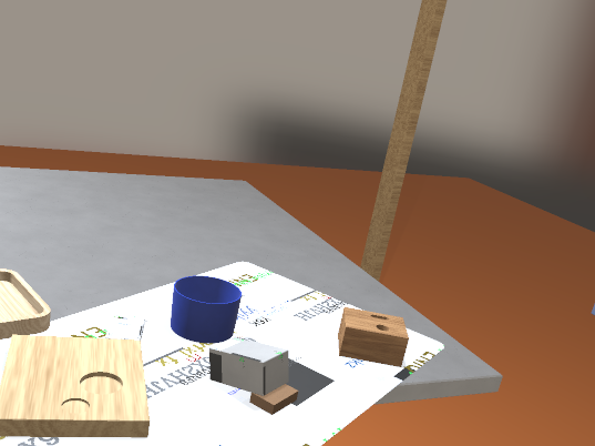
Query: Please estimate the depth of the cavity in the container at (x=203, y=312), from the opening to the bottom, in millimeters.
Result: 54 mm
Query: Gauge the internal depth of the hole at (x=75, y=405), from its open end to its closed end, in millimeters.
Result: 3 mm
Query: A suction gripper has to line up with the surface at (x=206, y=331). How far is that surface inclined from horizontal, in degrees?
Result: 87 deg
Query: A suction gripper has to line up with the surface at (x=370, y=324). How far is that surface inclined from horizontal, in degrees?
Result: 1 deg
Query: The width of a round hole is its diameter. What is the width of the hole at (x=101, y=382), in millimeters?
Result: 47 mm
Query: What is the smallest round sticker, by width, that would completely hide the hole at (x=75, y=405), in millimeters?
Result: 29 mm
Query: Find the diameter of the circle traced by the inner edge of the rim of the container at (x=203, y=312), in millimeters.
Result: 92 mm
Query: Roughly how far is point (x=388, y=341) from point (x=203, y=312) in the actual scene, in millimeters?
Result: 260 mm
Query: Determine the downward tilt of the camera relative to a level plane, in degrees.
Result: 16 deg
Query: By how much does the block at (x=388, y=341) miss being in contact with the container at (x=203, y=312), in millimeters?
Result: 151 mm
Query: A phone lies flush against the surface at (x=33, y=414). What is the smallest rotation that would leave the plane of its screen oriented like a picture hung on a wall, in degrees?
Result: 88 deg
